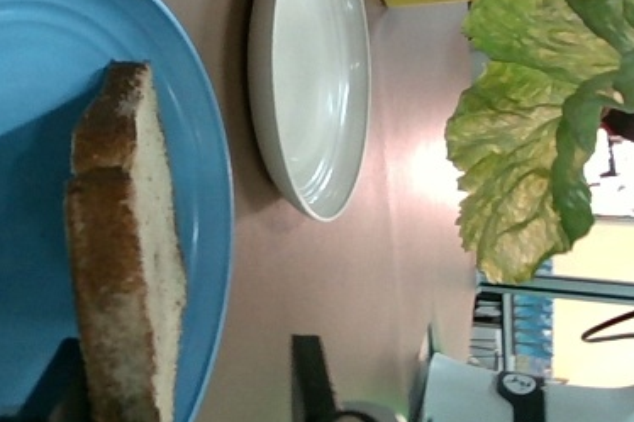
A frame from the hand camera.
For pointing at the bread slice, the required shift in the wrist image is up.
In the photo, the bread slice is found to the left of the gripper.
